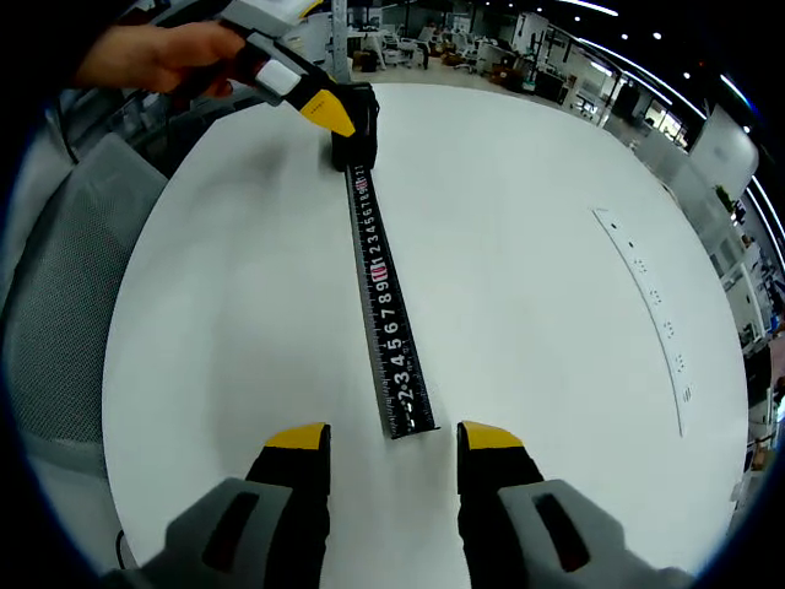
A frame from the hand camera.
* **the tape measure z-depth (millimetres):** 127
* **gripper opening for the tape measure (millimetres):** 24
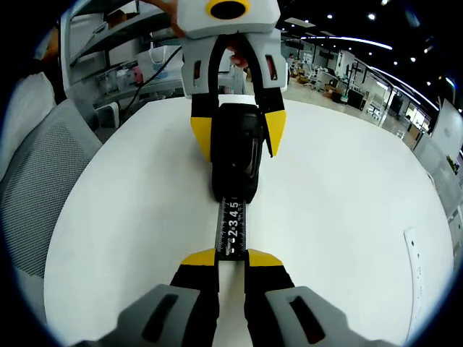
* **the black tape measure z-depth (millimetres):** 121
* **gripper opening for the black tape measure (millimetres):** 25
